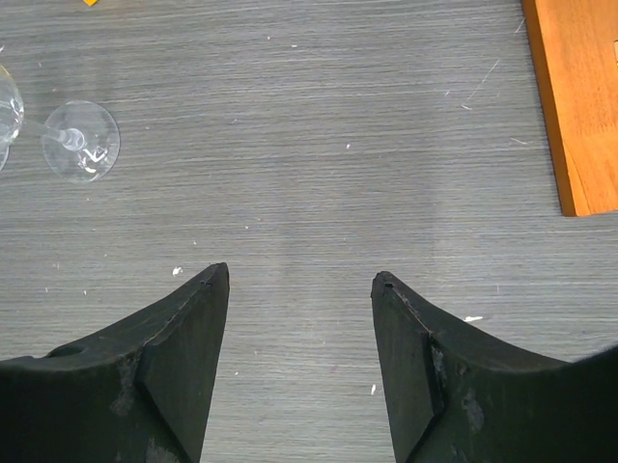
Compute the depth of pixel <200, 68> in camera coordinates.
Around 0.337 m.
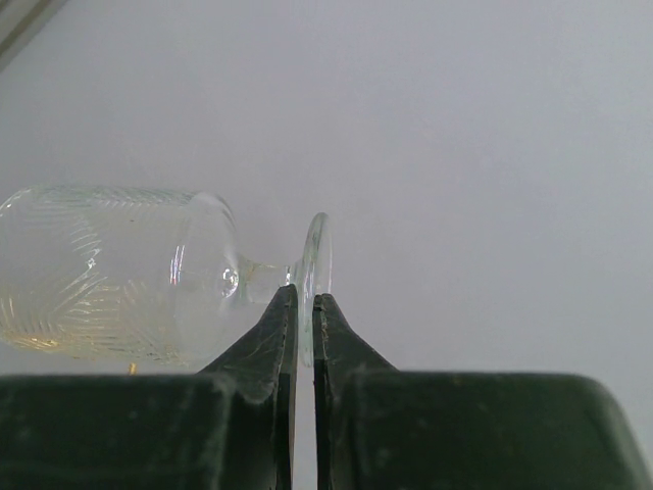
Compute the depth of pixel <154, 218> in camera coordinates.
Around 0.153 m.
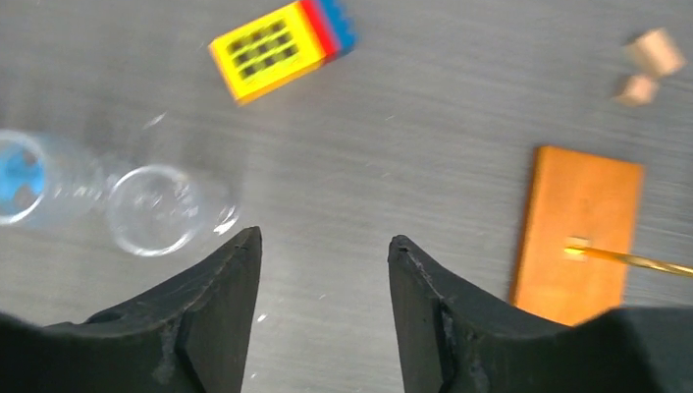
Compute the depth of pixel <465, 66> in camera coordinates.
Around 0.483 m.
